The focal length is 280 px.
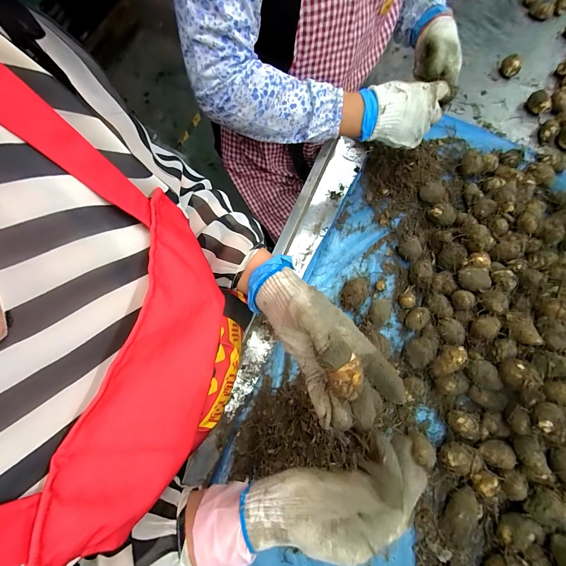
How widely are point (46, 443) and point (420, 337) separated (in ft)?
1.596

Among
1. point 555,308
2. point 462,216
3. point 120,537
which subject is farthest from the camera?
point 462,216

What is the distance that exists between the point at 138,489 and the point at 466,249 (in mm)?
546

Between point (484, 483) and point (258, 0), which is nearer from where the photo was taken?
point (258, 0)

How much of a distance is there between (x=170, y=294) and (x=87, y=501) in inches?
5.14

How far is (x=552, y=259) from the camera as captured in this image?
50.1 cm

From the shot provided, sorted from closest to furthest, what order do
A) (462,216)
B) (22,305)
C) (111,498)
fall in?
(22,305)
(111,498)
(462,216)

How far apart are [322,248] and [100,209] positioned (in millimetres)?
395

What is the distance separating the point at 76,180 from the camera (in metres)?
0.169

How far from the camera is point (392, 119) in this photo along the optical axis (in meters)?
0.404

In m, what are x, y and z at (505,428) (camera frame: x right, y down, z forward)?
(0.330, 0.215, 0.411)

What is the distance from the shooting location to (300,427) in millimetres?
427

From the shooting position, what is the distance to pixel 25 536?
0.445 ft

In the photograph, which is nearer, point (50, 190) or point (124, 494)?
point (50, 190)

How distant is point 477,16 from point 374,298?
83.8 centimetres

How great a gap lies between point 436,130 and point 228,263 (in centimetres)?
57.1

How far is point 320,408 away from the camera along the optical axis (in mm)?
285

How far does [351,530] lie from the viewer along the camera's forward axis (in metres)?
0.214

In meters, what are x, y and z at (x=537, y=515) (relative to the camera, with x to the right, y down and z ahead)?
(0.332, 0.302, 0.361)

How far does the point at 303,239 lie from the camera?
0.530 m

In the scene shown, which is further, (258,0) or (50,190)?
(258,0)

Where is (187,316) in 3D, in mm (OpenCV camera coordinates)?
(-76, 27, 226)

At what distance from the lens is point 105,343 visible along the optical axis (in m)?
0.181
